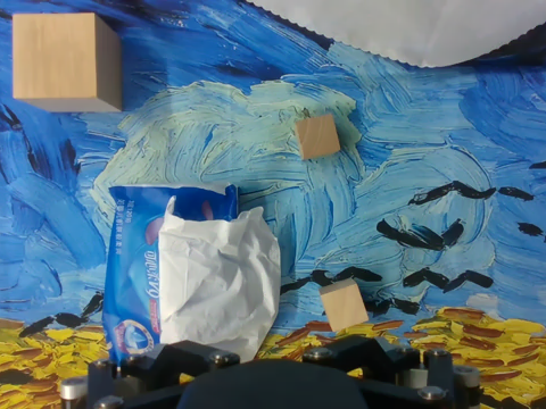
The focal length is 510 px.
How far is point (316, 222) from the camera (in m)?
0.415
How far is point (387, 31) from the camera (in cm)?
41.3
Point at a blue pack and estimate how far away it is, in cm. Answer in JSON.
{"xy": [204, 203], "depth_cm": 37.8}
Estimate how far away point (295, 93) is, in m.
0.414
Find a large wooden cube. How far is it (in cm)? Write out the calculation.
Pixel: (67, 60)
Edges: (14, 62), (120, 62)
Size in pixels = 120 − 14 = 106 px
True size ≈ 7.3 cm
Distance from the camera = focal length × true size ÷ size in pixels = 510 × 7.3 ÷ 106 = 35.1 cm
